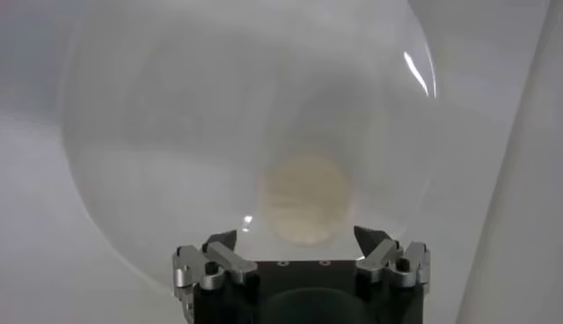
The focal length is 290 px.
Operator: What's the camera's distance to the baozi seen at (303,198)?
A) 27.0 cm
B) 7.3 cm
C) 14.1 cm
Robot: A)
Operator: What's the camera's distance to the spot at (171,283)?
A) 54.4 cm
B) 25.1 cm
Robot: B)
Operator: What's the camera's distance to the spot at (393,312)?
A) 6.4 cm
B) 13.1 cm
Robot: B)
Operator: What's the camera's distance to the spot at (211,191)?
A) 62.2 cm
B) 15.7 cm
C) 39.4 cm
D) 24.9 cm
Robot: D)
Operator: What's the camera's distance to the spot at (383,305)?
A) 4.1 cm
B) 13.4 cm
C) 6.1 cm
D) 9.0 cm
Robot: B)
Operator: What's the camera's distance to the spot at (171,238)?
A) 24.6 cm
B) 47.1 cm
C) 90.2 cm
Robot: A)
